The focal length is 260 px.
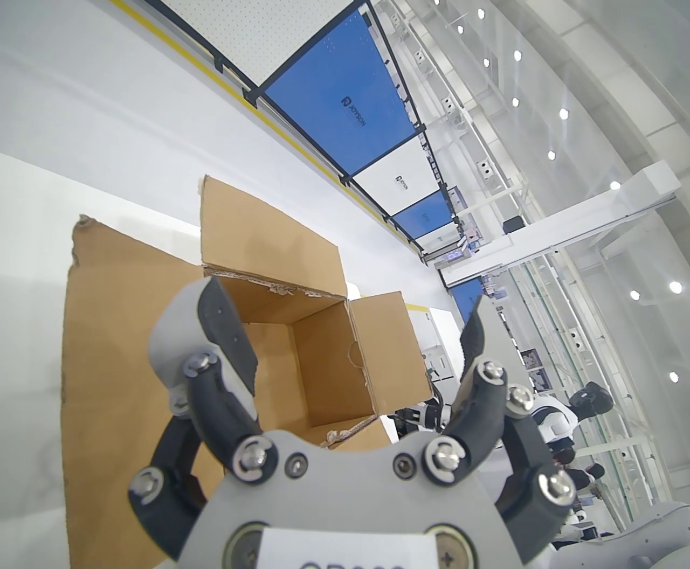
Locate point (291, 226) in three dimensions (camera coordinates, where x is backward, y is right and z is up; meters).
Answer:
(-0.426, -0.100, 0.098)

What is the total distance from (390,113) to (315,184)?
3.392ft

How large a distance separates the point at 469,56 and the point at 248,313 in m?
8.089

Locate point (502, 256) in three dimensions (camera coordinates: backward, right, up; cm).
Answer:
(-555.1, 327.6, 62.1)

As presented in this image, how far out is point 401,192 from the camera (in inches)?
148.60

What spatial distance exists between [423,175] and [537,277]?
14.725 ft

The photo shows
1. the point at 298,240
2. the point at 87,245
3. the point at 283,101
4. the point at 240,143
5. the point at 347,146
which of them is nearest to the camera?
the point at 87,245

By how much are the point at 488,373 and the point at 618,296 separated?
8142mm

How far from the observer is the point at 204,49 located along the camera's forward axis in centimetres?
172.9

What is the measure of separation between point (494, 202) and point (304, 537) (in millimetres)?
6730

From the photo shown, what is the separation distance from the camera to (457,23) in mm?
5480

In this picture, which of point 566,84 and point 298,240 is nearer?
point 298,240

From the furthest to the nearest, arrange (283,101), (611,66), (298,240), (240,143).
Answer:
(611,66), (283,101), (240,143), (298,240)

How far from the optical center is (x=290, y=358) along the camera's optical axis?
1.773 feet

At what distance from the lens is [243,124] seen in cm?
186.2

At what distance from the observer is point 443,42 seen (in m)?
5.757

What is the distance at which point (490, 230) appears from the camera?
577.9cm

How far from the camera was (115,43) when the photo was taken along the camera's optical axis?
113.5 cm

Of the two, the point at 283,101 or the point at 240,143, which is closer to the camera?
the point at 240,143

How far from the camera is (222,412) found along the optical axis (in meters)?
0.070

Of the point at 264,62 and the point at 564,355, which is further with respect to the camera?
the point at 564,355

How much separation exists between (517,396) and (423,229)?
5242mm

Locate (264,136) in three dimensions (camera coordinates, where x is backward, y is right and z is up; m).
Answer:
(-2.053, -0.708, 1.211)
